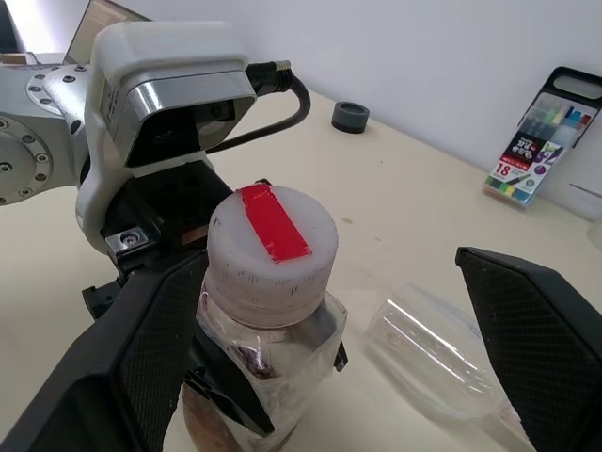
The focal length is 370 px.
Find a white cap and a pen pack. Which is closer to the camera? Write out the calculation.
White cap: pixel (261, 292), depth ≈ 10.2 cm
Pen pack: pixel (562, 110), depth ≈ 52.6 cm
Comparison: 10.2 < 52.6
Closer to the camera: white cap
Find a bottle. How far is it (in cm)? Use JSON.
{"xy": [268, 311], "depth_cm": 10.8}
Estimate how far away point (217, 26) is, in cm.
11.6
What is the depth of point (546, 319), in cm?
6.8
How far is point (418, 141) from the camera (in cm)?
68.3
